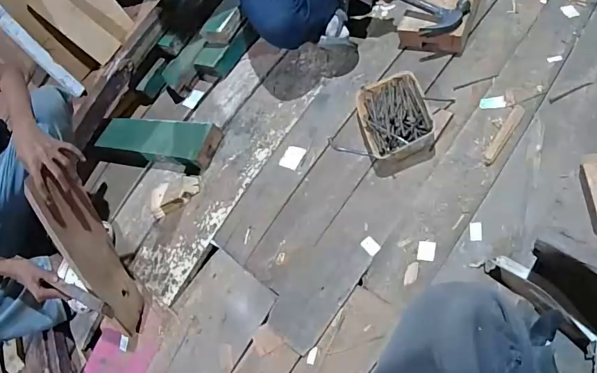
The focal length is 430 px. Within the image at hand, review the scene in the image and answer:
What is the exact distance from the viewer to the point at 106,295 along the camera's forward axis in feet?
2.683

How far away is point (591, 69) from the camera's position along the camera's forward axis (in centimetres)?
68.3

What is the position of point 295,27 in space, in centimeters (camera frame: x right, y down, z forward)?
(-1.9, -32.0, 82.7)

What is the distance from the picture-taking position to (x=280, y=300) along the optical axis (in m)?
0.748

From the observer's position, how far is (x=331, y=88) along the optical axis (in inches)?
36.97

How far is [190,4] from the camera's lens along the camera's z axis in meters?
1.196

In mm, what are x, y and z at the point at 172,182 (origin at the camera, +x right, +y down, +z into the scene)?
(-309, -10, 1005)

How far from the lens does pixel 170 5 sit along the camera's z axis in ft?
3.986

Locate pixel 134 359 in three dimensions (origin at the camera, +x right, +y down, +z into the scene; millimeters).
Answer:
(-393, 374, 859)

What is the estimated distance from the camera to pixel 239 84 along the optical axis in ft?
3.602

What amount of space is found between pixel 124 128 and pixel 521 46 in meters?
1.096

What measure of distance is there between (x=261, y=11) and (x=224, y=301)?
0.588 meters

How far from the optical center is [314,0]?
85.7 centimetres

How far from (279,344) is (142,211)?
53.4cm

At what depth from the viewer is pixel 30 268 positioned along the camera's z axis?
818 millimetres
